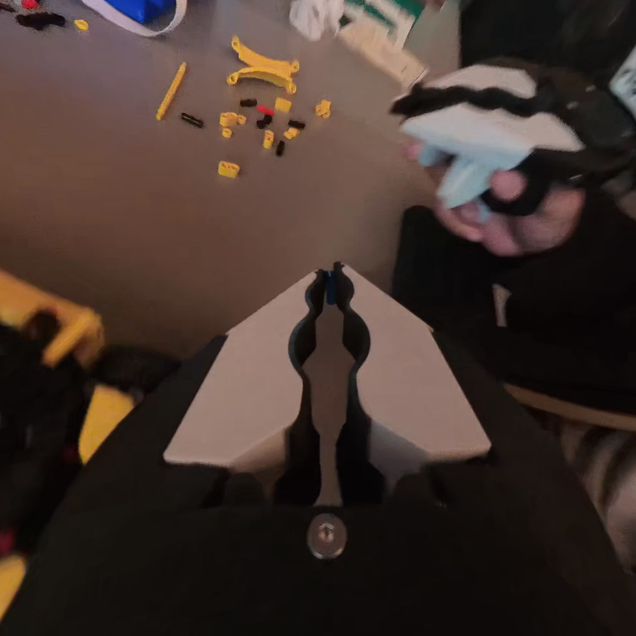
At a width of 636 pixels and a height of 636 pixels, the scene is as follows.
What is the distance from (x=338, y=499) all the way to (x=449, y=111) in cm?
20.9

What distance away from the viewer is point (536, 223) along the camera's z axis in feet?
0.736

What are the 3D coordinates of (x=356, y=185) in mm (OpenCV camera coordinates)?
(40, -133, 327)

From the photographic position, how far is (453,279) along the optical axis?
0.942 feet

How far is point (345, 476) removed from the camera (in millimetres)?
199

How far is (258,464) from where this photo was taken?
68 mm

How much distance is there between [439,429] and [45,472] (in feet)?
0.421

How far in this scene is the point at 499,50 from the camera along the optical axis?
0.880 meters

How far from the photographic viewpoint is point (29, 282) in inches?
7.25

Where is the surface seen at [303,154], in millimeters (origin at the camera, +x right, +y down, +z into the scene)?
(-13, -158, 317)

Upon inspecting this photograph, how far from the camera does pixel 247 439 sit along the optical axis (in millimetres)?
69

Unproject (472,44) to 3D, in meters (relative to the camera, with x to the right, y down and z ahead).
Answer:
(0.454, -0.798, 0.919)

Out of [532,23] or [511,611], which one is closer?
[511,611]

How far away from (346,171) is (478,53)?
3.123ft

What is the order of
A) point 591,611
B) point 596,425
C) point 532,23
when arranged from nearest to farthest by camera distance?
point 591,611
point 596,425
point 532,23

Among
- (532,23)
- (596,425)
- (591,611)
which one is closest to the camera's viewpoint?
(591,611)

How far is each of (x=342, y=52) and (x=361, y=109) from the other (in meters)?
0.126

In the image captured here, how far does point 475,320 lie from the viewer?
27.3cm

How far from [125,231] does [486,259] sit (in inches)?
12.06

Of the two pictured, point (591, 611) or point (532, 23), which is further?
point (532, 23)

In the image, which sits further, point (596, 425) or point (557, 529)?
point (596, 425)

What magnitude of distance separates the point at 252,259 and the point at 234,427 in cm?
18.4

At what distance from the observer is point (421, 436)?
0.068m
